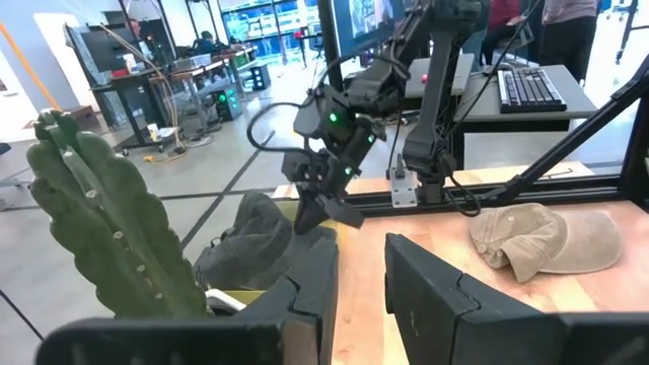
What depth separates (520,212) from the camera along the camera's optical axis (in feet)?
1.836

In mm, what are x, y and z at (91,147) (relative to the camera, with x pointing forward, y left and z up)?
(211, 153, 25)

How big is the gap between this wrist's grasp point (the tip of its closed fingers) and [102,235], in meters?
0.193

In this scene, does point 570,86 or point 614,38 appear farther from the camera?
point 614,38

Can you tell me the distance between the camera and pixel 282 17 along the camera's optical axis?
4.647m

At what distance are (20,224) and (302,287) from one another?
407.5 centimetres

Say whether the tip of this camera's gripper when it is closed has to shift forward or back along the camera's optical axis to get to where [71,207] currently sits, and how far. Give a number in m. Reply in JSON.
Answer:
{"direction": "forward", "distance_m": 0.099}

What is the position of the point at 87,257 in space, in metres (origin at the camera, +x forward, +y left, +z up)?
(0.226, 0.166, -0.050)

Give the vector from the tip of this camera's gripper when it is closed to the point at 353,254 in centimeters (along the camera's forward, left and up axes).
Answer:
(50.1, -3.8, -11.0)

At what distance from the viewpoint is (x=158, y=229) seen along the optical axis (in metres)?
0.252

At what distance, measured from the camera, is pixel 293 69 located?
4941 mm

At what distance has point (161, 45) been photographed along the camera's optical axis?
4.129m

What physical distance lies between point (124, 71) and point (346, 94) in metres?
4.400

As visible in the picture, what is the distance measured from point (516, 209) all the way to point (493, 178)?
19.9 cm

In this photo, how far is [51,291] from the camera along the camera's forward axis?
2058 mm

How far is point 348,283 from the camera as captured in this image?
1.805 feet

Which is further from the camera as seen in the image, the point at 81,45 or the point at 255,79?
the point at 255,79

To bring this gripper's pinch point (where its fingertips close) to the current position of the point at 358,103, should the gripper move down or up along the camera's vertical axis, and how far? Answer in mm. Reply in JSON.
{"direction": "up", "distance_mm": 136}

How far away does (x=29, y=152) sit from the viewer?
0.198 meters

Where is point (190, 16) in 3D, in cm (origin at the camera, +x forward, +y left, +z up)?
(451.5, 190.1, 234.3)

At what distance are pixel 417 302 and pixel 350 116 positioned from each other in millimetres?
404

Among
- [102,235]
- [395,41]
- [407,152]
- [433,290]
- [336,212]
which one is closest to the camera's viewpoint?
[433,290]

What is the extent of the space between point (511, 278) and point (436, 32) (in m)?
0.425

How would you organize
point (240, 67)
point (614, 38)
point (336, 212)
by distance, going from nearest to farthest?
point (336, 212) → point (614, 38) → point (240, 67)

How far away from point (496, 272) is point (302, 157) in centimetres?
35.5

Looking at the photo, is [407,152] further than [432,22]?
Yes

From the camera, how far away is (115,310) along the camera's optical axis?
0.830 feet
